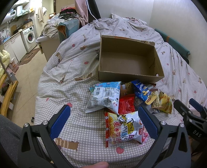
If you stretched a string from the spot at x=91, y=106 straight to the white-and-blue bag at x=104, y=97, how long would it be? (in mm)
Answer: 50 millimetres
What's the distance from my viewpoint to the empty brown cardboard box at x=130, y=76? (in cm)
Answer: 27.3 centimetres
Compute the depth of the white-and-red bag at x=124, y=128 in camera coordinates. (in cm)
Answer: 16.2 centimetres
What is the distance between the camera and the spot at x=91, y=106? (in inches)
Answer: 8.9 inches
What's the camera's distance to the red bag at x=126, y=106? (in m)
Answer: 0.220 metres
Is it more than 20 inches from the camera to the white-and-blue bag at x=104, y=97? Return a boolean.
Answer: false
